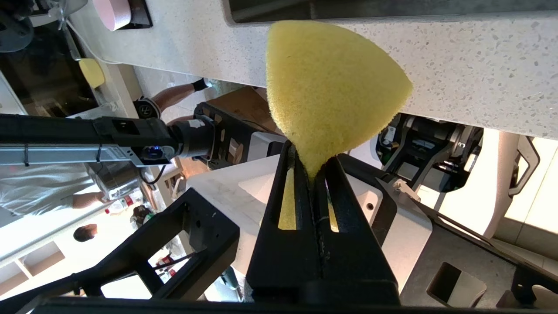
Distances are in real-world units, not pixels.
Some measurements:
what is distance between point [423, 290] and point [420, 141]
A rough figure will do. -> About 0.69 meters, straight-line.
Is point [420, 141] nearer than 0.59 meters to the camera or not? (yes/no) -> No
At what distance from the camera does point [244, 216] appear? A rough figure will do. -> Looks like 0.29 meters.
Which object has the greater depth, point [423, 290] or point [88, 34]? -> Point [88, 34], I'd say.
